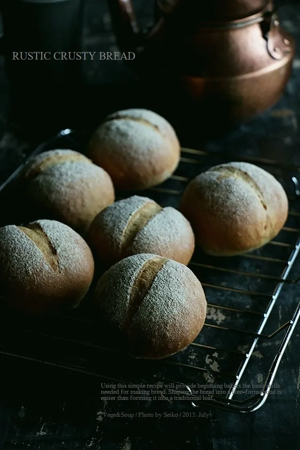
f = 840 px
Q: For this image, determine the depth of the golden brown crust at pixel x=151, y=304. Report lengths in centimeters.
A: 60.1 centimeters
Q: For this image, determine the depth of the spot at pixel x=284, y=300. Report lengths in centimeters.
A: 68.0 centimeters
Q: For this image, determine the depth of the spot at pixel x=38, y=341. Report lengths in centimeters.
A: 63.9 centimeters
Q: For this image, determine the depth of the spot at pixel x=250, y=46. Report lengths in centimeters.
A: 78.8 centimeters
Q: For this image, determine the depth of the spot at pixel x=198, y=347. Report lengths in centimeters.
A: 64.0 centimeters
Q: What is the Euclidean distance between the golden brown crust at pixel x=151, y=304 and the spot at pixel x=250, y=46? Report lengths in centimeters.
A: 30.7 centimeters
